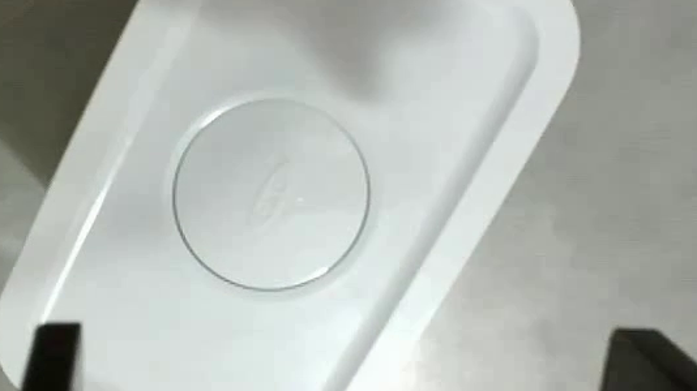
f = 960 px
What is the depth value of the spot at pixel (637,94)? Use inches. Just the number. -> 17.2
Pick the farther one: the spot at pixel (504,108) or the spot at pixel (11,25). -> spot at pixel (11,25)
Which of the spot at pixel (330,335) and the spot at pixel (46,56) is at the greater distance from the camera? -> spot at pixel (46,56)
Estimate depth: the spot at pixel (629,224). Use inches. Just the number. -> 17.7
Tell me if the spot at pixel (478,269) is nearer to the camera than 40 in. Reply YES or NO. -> YES.
